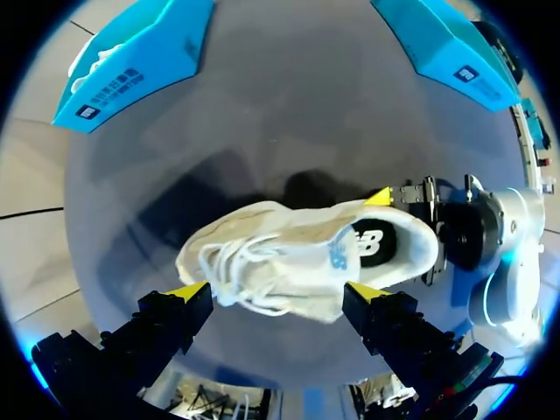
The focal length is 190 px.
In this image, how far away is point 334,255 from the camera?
5.40 inches

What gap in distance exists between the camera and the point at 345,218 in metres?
0.143

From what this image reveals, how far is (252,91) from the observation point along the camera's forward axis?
22.6 cm

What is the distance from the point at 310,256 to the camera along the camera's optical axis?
0.137 metres

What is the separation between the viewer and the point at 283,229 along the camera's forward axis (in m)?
0.157

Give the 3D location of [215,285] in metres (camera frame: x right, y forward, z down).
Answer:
(-0.060, 0.159, 0.068)

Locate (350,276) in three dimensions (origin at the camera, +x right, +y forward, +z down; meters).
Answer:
(0.057, 0.134, 0.049)

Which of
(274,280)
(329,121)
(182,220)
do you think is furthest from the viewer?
(182,220)

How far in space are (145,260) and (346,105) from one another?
1.355ft

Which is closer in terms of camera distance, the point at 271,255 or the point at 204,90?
the point at 271,255

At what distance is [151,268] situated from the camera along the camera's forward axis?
26.2 cm

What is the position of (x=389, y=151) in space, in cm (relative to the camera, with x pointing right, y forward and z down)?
(15.9, 22.0, -8.9)

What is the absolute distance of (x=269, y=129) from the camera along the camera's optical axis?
0.754 ft

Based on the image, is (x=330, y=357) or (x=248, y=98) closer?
(x=248, y=98)

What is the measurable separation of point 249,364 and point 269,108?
0.442 m

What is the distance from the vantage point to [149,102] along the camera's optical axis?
0.236 meters

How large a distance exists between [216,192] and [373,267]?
220mm

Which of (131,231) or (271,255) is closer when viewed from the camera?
(271,255)

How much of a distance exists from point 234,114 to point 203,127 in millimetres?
50

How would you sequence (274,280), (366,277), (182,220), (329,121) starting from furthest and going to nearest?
(182,220)
(329,121)
(366,277)
(274,280)

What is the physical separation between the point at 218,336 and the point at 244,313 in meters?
0.084

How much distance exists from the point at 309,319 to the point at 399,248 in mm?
169

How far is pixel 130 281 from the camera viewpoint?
27.2cm
